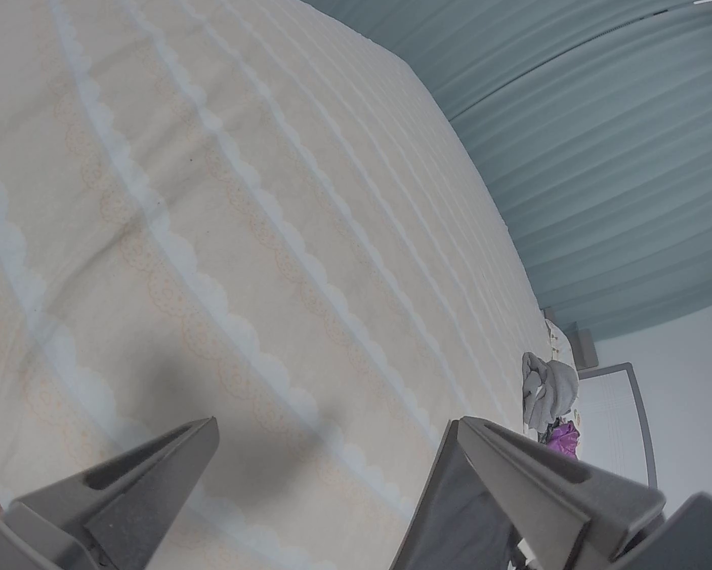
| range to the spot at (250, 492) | 10.7 centimeters. |
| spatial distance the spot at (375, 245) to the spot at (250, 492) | 22.4 centimeters. |
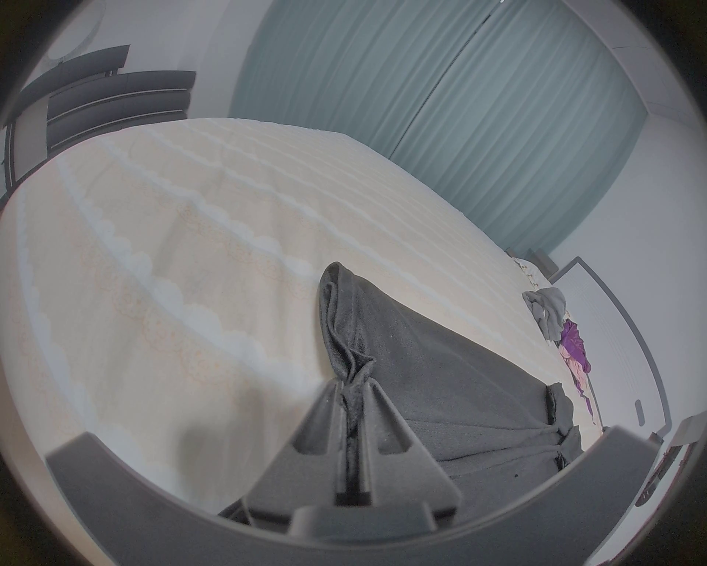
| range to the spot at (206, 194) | 14.0 centimeters. |
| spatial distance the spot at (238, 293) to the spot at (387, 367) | 10.5 centimeters. |
